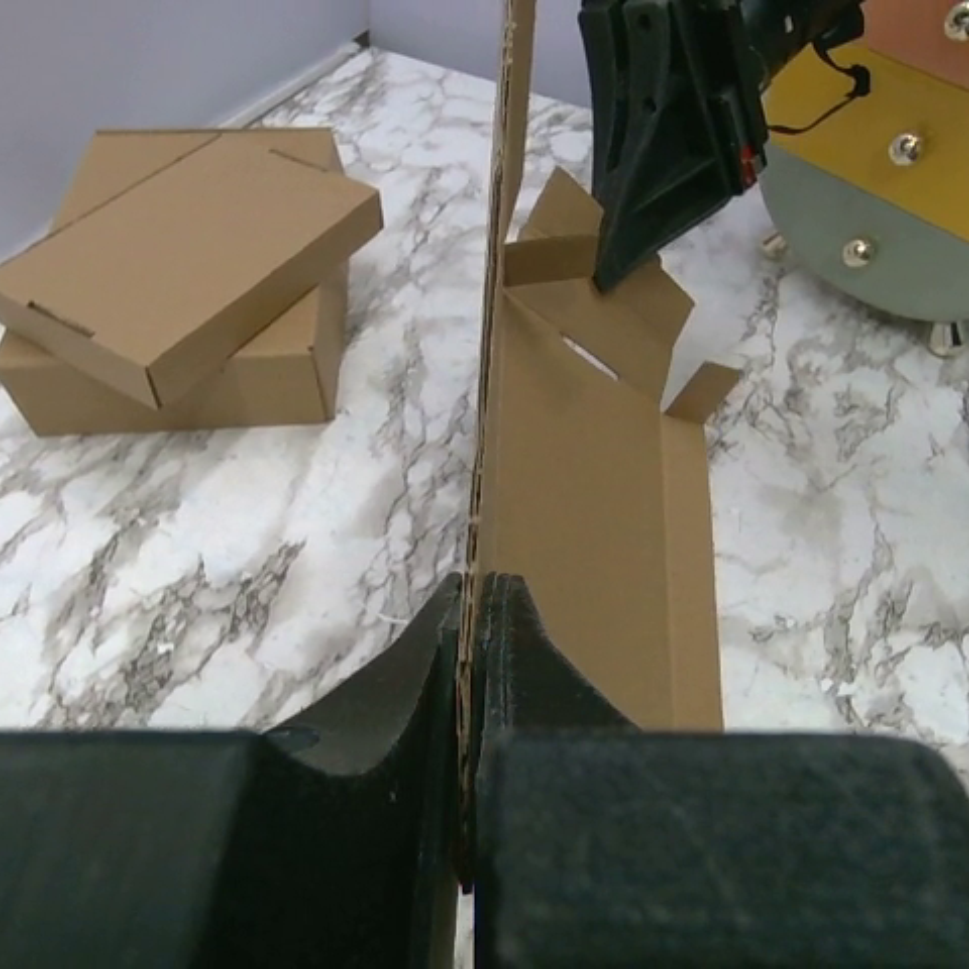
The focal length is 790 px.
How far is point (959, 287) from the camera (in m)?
0.527
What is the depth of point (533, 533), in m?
0.309
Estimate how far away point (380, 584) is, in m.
0.441
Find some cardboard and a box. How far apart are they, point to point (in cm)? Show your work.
Cardboard: at (164, 277), depth ≈ 44.7 cm
Box: at (281, 382), depth ≈ 47.8 cm
Gap in the image plane ≈ 8.0 cm
Depth gap = 47.8 − 44.7 = 3.1 cm
Straight-line distance = √(gap in the image plane² + depth gap²) = √(8.0² + 3.1²) = 8.6 cm
